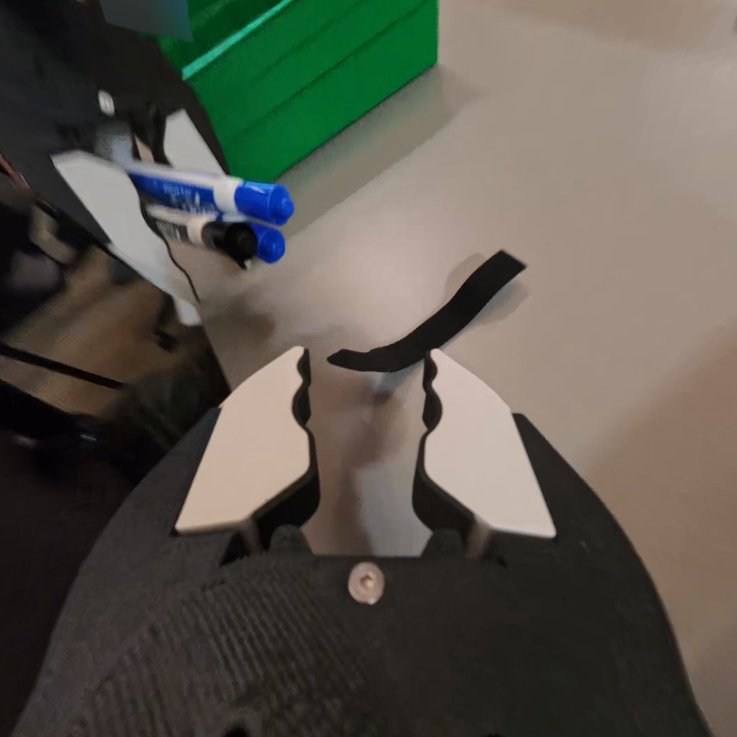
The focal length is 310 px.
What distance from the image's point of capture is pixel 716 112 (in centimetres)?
21.0

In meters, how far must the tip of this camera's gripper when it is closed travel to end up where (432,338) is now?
0.07

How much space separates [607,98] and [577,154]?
0.06 m

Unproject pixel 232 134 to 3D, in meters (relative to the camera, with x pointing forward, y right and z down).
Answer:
(0.268, -0.117, -0.203)

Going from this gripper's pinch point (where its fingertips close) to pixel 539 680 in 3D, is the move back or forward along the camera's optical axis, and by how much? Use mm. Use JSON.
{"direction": "back", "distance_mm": 105}

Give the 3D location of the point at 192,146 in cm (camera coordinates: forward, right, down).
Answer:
(18.4, -10.5, -13.3)

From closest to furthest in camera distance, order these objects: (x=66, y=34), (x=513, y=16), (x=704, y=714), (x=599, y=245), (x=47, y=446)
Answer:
(x=704, y=714), (x=66, y=34), (x=599, y=245), (x=47, y=446), (x=513, y=16)

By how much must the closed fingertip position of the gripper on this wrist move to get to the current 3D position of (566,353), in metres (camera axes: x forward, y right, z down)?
(0.033, 0.115, -0.002)

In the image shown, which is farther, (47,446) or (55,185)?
(47,446)

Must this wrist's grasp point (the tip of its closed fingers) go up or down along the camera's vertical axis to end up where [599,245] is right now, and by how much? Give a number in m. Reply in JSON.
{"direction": "up", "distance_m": 0.072}

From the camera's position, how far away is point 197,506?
6.5cm

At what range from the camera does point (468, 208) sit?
0.24 m

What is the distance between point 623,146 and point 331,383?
10.51 inches

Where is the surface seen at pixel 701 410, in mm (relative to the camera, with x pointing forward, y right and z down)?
(152, 164, 21)

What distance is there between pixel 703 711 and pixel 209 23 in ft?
2.10

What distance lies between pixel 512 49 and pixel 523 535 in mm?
423

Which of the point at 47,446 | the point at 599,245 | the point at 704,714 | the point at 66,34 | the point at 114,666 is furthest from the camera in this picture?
the point at 47,446

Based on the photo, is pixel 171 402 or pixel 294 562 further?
pixel 171 402

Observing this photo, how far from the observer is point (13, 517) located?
0.615 feet

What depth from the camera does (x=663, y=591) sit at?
13.2 centimetres

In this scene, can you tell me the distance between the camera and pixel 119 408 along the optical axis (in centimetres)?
34.6

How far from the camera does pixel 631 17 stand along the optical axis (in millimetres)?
266

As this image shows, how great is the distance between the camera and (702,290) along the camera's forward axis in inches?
6.77

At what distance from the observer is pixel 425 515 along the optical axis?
3.00 inches

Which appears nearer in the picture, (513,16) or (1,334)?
(1,334)

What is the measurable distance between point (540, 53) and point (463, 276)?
0.815 feet

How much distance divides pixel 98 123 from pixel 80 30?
3.4cm
